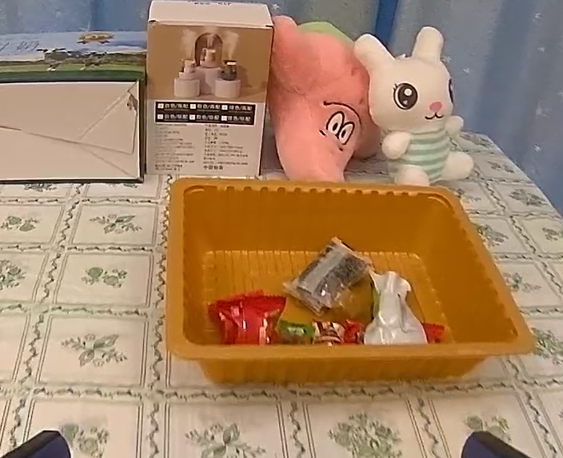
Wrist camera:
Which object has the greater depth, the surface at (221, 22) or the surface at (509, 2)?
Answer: the surface at (509, 2)
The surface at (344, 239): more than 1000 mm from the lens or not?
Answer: no
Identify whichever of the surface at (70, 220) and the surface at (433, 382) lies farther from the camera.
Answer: the surface at (70, 220)
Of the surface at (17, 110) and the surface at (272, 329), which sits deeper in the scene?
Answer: the surface at (17, 110)
